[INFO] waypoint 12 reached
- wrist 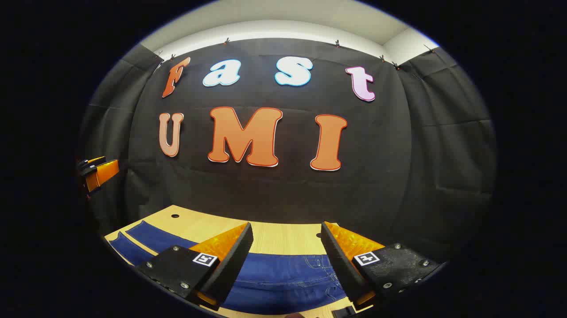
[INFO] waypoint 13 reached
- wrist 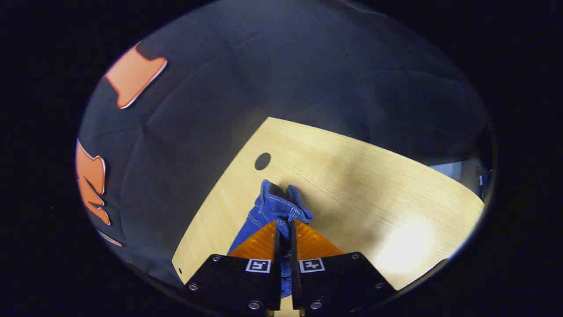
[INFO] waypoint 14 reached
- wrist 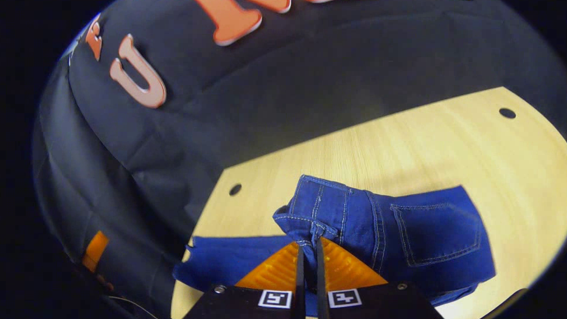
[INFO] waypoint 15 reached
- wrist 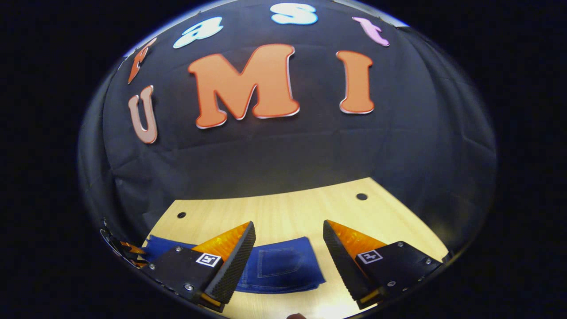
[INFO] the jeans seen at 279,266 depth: 25.0 centimeters
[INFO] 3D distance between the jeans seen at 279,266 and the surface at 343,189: 42.8 centimeters
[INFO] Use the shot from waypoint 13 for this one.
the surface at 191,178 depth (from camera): 31.0 centimeters
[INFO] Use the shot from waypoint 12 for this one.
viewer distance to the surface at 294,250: 43.5 centimeters
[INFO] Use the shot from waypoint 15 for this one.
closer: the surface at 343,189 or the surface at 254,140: The surface at 254,140
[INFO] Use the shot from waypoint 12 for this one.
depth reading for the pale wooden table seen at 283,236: 53.6 centimeters
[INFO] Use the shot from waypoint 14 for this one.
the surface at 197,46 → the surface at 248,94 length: 17.5 centimeters
